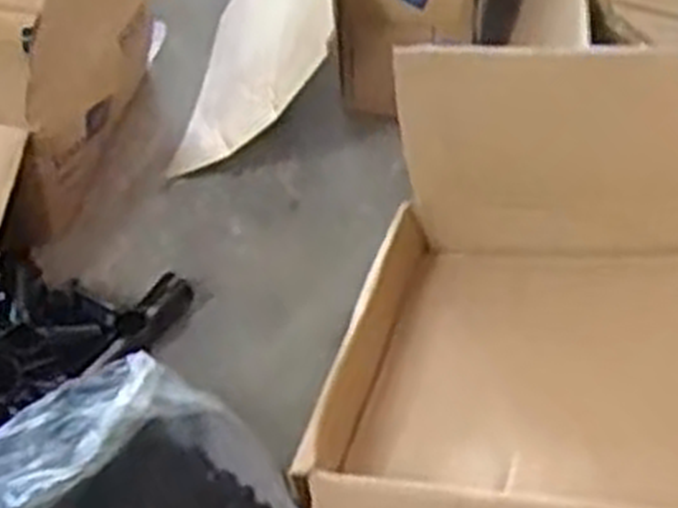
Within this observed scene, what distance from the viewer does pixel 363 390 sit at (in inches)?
33.51

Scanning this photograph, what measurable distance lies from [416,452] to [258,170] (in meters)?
0.380

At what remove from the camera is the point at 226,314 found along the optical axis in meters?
1.012

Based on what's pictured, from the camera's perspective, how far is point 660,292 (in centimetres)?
87.0

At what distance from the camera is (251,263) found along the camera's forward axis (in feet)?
3.422

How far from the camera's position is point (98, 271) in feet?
3.420

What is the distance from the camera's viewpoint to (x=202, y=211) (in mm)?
1093

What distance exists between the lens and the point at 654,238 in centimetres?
86.3

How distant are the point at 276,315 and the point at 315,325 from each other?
0.036m

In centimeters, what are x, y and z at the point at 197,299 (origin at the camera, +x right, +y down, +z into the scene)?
(-12.7, 4.0, 101.2)

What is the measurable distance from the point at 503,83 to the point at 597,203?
12.8 centimetres

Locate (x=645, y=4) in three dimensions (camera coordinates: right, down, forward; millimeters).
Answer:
(225, -183, 820)

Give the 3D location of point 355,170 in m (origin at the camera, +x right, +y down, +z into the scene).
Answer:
(0.016, -0.081, 1.098)

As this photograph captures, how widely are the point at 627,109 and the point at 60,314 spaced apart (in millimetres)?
490

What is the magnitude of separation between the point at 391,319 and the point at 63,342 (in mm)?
277

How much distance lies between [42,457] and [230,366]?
0.773 feet

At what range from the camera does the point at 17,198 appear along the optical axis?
102.0cm

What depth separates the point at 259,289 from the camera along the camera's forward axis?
102.4 cm
